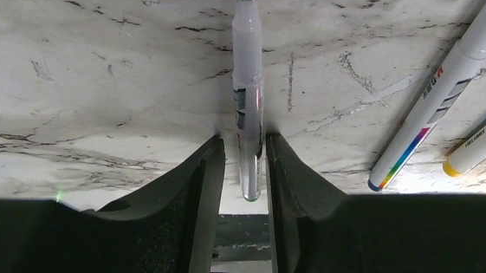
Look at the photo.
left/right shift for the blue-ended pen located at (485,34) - Right 0.069 metres.
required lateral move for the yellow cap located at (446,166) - Right.
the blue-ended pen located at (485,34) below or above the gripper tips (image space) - Above.
